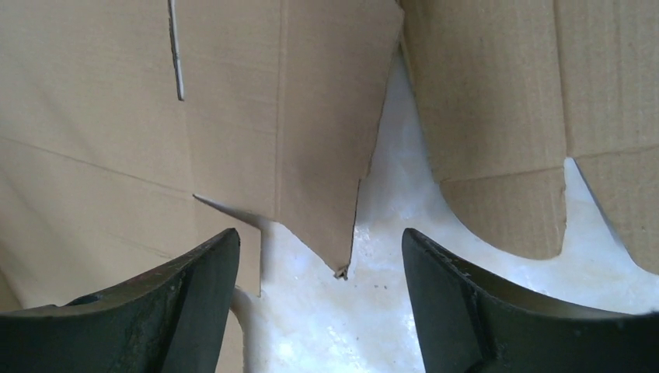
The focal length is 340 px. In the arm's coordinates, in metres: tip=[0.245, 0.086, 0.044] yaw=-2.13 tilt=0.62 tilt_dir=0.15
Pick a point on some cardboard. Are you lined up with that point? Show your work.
Cardboard: pixel (536, 78)
Where the gripper would land if it went straight down: (346, 207)
Gap right in the image: about 0.072 m
Gap up in the image: about 0.068 m
Image right, in the arm's axes = (cos(yaw), sin(yaw)) = (cos(-2.13), sin(-2.13)) = (-0.531, -0.848)
Image up, in the arm's axes = (-sin(yaw), cos(yaw)) = (0.848, -0.531)
Move = gap right * image right + gap up * image up = 0.072 * (-0.531, -0.848) + 0.068 * (0.848, -0.531) = (0.019, -0.097) m
Goal = tip + move = (0.245, 0.086) + (0.019, -0.097) = (0.264, -0.011) m
Length of the move = sqrt(0.019^2 + (-0.097)^2) = 0.099 m
Lined up (within 0.02 m)? 0.099 >= 0.02, so no
